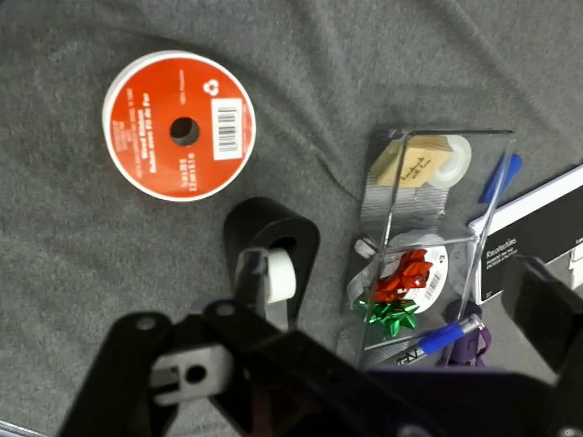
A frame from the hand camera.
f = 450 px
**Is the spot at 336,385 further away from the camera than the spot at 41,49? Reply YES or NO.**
NO

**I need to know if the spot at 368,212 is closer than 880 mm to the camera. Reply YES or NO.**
YES

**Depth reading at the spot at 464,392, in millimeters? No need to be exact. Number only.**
88

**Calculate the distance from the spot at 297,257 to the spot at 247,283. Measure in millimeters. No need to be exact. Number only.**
211

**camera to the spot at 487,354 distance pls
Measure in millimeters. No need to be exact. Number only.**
638

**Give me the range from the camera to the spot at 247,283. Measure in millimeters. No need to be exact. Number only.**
132

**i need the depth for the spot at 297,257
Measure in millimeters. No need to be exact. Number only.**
342

